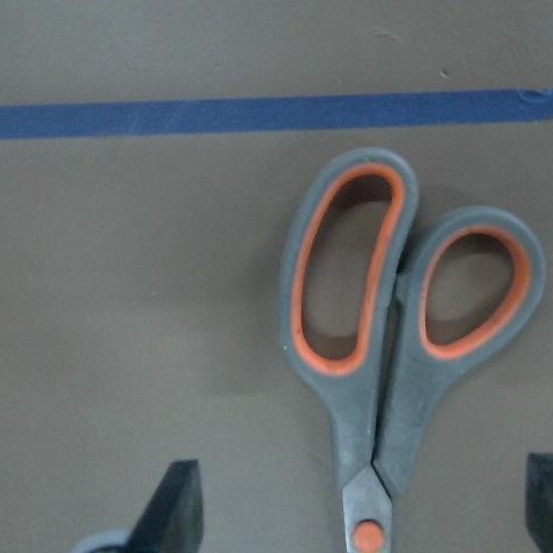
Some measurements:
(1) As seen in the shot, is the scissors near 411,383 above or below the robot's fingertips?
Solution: The scissors near 411,383 appears above the robot's fingertips in the shot.
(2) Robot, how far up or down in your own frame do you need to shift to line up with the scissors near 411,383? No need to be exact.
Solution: 1 inch up.
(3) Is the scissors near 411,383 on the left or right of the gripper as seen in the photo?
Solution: Right.
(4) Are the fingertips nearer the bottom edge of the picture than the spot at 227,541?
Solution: No.
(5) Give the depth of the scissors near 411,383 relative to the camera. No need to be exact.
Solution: About 7 inches.
